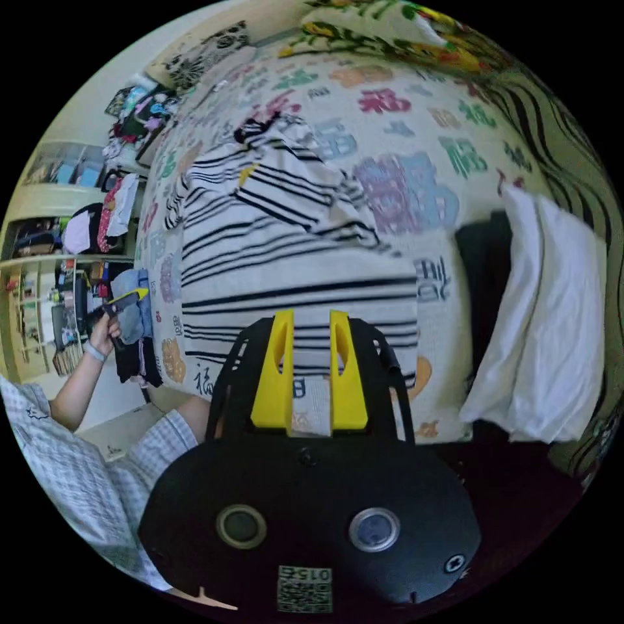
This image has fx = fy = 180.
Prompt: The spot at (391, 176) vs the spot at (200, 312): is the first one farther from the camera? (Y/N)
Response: N

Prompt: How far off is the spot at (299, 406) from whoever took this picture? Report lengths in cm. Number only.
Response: 33.0

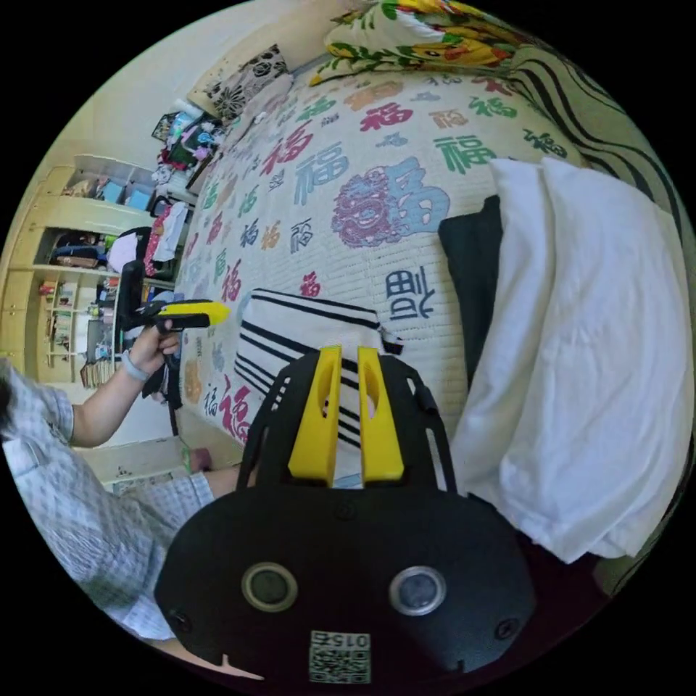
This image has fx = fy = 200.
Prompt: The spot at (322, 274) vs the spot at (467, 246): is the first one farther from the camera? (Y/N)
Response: Y

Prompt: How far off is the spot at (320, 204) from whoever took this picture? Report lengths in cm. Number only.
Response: 29.8

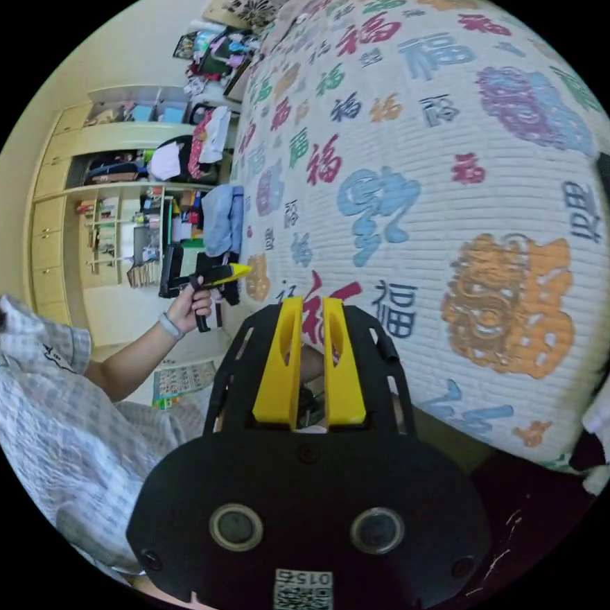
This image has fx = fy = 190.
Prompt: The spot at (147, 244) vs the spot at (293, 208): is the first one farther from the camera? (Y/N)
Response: Y

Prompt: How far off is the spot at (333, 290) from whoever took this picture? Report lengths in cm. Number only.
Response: 35.3

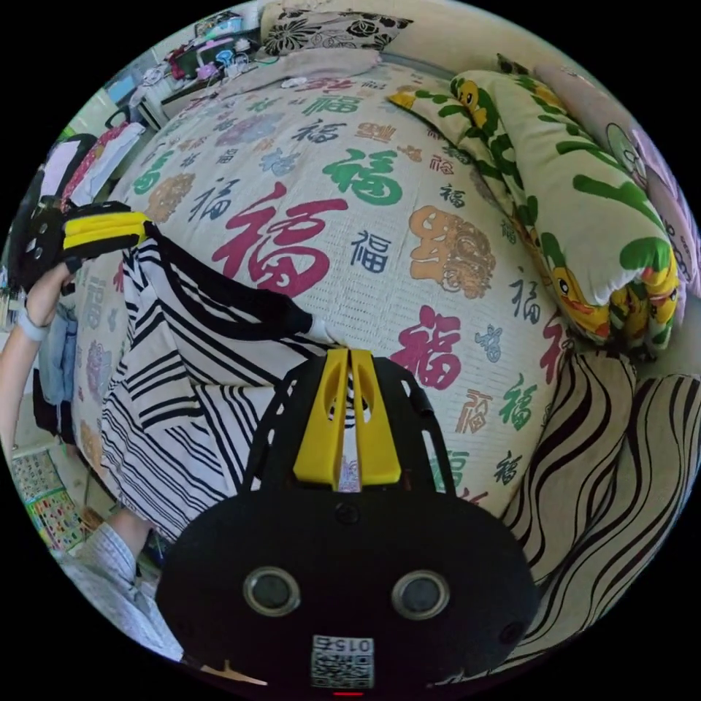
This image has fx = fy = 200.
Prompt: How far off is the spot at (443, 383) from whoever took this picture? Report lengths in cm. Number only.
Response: 29.6

